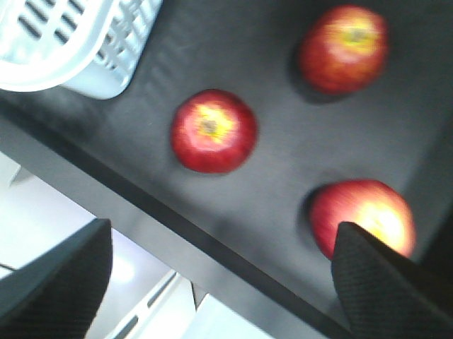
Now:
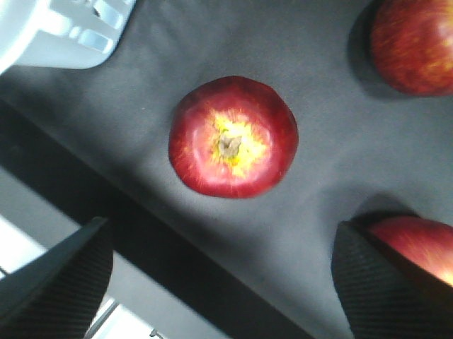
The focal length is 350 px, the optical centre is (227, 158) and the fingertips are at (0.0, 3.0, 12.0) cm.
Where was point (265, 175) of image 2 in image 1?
[236, 142]
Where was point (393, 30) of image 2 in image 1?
[305, 51]
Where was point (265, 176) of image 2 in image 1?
[235, 142]
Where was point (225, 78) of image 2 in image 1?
[205, 89]
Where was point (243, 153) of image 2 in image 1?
[219, 129]
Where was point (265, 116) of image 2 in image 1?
[231, 104]
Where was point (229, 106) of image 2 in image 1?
[208, 100]
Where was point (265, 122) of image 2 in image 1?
[232, 108]
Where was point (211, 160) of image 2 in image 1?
[198, 135]
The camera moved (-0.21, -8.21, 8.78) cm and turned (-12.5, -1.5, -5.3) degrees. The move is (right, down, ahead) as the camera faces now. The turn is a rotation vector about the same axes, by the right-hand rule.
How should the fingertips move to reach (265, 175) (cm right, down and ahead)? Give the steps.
Same point in image 1: (236, 142)
Lens distortion: small
With the camera's turn undone = (236, 142) rotated by (12.5, 1.5, 5.3) degrees = (251, 65)
Parallax in y = 65 - 175 = -110 px
Pixels from centre = 65 - 158 = -93 px
Depth = (focal length × move down - pixels from centre × move ahead) / parallax = (350 × (-8.21) - (-93) × 8.78) / (-110) = (-2873.5 - (-816.54)) / (-110) = -2056.96 / (-110) = 18.7 cm
Right of the camera = (x - centre x) × depth / focal length = (265 - 227) × 18.7 / 350 = 2.0 cm
Down from the camera = (y - centre y) × depth / focal length = (175 - 158) × 18.7 / 350 = 0.9 cm
From the fingertips = (right, down, depth) - fingertips = (2.0, 0.9, 18.7) - (0.0, 3.0, 12.0) = (2.0, -2.1, 6.7) cm
Would closing now pinch that exact spot? no
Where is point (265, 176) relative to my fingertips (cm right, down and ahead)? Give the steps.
Same point in image 1: (235, 142)
Lens distortion: small
With the camera's turn undone = (235, 142) rotated by (12.5, 1.5, 5.3) degrees = (250, 65)
Parallax in y = 65 - 176 = -111 px
Pixels from centre = 65 - 158 = -93 px
Depth = (focal length × move down - pixels from centre × move ahead) / parallax = (350 × (-8.21) - (-93) × 8.78) / (-111) = (-2873.5 - (-816.54)) / (-111) = -2056.96 / (-111) = 18.5 cm
Right of the camera = (x - centre x) × depth / focal length = (265 - 227) × 18.5 / 350 = 2.0 cm
Down from the camera = (y - centre y) × depth / focal length = (176 - 158) × 18.5 / 350 = 1.0 cm
From the fingertips = (right, down, depth) - fingertips = (2.0, 1.0, 18.5) - (0.0, 3.0, 12.0) = (2.0, -2.0, 6.5) cm
Would closing now pinch that exact spot? no
